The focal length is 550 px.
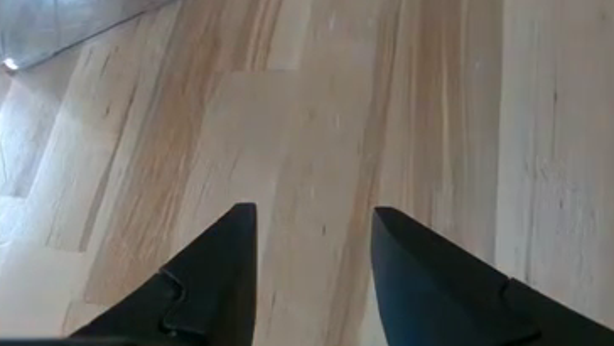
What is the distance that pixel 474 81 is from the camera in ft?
0.76

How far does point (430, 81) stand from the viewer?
23.6 centimetres

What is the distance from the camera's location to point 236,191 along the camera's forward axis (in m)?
0.24

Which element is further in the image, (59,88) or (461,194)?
(59,88)

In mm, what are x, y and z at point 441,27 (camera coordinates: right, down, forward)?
(60, -65, 245)

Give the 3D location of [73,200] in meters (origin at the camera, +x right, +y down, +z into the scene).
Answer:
(-0.117, 0.014, 0.268)

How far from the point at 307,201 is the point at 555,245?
94mm

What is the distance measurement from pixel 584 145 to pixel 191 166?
0.540 ft

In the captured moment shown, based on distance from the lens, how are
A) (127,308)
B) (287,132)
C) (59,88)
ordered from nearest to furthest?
(127,308) < (287,132) < (59,88)

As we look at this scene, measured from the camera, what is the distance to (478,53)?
235mm

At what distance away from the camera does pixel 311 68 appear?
25.6 cm

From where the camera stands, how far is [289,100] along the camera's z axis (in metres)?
0.25

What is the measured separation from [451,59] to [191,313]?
201mm

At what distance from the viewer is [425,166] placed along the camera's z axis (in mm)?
223

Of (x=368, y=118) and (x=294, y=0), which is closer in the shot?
(x=368, y=118)

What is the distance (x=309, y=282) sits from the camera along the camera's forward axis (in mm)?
219

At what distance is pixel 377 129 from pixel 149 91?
123 millimetres

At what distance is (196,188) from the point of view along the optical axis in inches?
9.85

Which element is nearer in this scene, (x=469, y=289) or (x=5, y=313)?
(x=469, y=289)

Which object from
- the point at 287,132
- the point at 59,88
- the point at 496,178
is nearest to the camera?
the point at 496,178

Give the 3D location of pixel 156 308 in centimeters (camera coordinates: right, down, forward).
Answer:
(-1.8, 1.6, 6.4)

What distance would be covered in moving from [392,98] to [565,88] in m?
0.07
